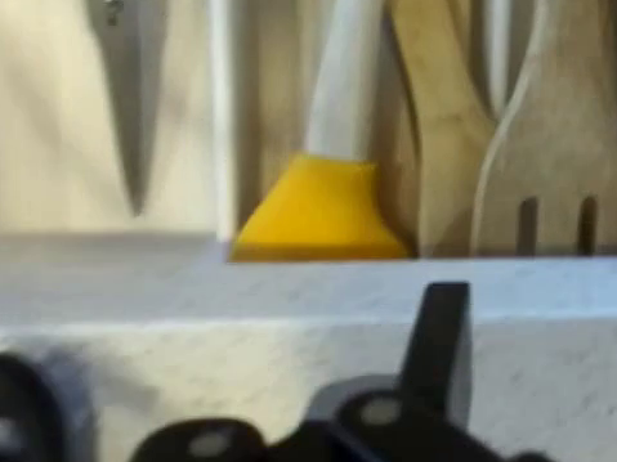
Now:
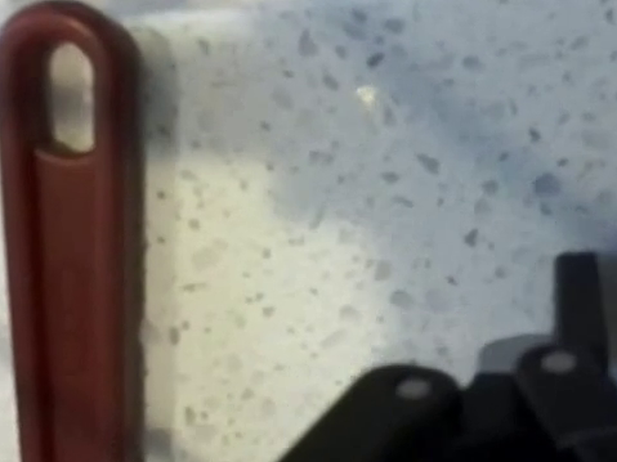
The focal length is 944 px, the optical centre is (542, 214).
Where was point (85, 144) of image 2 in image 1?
out of view
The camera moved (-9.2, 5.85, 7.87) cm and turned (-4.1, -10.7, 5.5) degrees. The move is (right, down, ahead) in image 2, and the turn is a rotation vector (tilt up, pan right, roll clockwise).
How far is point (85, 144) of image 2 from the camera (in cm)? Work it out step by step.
In image 1: out of view, so can't triangulate
Depth by eye ≈ 15.0 cm
